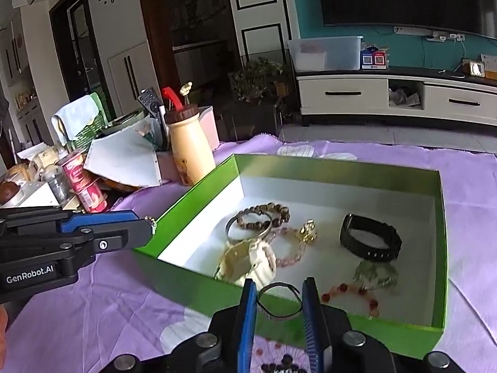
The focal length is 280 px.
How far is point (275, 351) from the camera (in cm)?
21.9
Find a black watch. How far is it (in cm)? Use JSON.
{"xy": [379, 256], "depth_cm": 26.5}
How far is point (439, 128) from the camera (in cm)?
163.1
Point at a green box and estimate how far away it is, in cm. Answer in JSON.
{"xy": [336, 182], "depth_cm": 34.1}
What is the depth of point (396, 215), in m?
0.329
